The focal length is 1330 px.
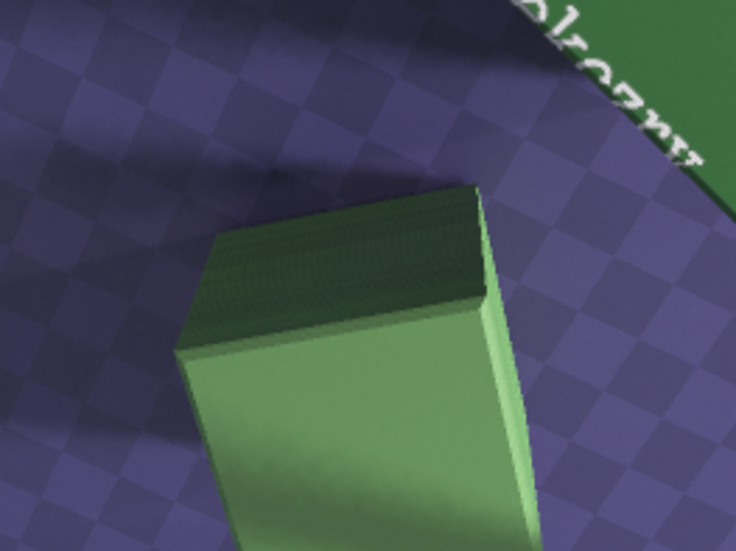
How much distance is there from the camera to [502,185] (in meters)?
0.181

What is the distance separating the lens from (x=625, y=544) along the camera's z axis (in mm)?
205

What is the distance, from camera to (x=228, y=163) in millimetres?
181

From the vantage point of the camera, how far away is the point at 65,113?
0.179 metres

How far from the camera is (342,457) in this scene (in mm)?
157

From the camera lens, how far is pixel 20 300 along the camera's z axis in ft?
0.630

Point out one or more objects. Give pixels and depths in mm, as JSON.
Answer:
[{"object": "block", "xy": [362, 398], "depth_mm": 154}]

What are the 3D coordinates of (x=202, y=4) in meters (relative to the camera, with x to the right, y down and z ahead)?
(-0.022, -0.036, 0.172)

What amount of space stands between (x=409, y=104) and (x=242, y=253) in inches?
1.18

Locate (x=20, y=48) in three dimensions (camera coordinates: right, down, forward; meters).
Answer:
(-0.047, -0.030, 0.176)

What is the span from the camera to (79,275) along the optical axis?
0.190 metres

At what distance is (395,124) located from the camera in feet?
0.584
